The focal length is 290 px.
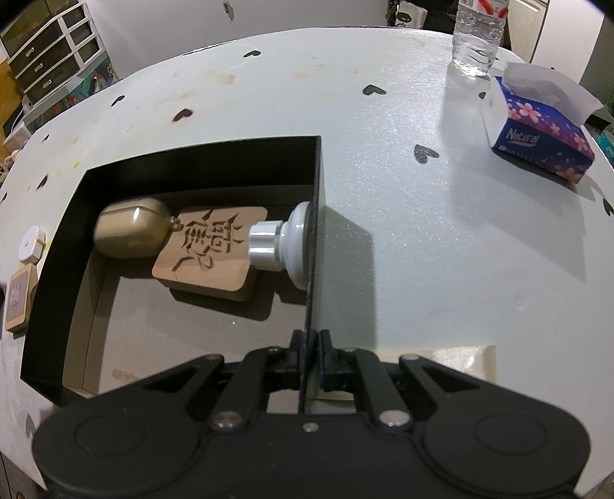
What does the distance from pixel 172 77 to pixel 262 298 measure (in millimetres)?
423

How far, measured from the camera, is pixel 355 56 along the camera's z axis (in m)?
0.321

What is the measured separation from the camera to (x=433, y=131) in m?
0.243

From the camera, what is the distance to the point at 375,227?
0.662 ft

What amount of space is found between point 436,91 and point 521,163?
13.6 centimetres

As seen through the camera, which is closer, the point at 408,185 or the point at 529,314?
the point at 529,314

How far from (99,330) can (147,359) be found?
6.0 cm

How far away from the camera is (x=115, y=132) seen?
0.306 metres

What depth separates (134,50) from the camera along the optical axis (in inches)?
28.75

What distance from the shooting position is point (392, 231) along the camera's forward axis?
20.0cm

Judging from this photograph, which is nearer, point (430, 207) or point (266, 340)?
point (266, 340)

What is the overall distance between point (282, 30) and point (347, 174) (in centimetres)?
98.6

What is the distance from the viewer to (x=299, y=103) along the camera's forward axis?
275 mm

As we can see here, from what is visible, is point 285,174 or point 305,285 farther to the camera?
point 285,174

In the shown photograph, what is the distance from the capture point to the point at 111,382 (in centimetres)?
16.5

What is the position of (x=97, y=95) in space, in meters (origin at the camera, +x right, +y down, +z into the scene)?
(-0.463, -0.367, 0.396)

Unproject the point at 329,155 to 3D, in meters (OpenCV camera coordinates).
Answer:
(0.014, -0.096, 0.236)
